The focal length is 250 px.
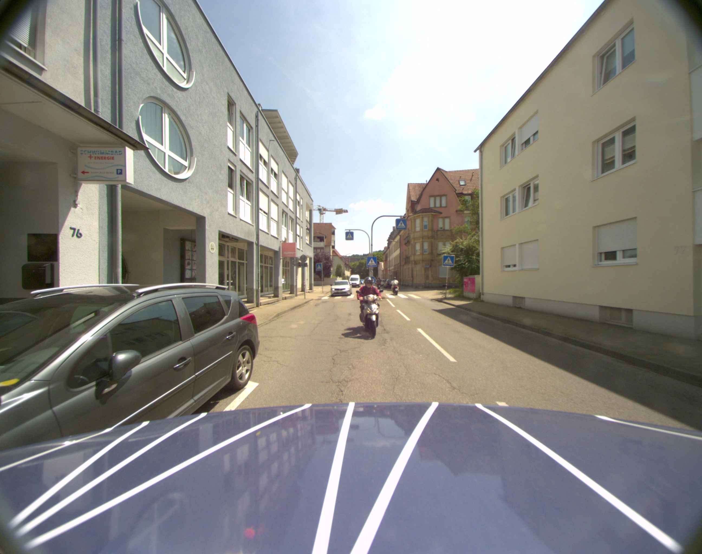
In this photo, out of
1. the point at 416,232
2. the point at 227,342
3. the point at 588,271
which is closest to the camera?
the point at 227,342

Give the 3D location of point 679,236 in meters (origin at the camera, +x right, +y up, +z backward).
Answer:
(7.68, 1.02, -5.78)

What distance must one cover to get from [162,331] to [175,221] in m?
8.21

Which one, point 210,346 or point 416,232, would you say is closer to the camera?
point 210,346

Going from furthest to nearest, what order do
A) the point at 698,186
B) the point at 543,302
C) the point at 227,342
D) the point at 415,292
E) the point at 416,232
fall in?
the point at 416,232
the point at 415,292
the point at 543,302
the point at 698,186
the point at 227,342

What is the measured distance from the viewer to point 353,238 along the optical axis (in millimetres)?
24598

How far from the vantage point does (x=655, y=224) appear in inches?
247

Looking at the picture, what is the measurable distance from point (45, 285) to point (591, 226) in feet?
44.8

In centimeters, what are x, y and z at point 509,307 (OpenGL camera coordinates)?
(805, -140, -1264)

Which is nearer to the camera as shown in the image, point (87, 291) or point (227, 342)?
point (227, 342)

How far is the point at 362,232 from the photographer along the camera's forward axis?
82.7 feet

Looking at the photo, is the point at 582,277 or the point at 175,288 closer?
the point at 582,277

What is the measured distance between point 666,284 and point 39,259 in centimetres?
1324

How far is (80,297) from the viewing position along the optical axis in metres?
4.74

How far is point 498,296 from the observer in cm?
1360

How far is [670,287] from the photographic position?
235 inches

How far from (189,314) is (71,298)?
372 centimetres

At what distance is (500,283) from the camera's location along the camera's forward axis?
528 inches

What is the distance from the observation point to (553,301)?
31.6 feet

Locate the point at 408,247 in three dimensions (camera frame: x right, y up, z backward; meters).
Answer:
(9.85, 5.60, -43.43)

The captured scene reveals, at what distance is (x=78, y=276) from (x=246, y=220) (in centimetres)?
794

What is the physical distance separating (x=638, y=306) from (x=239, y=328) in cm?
986

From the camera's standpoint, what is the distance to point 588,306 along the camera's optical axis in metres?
8.13
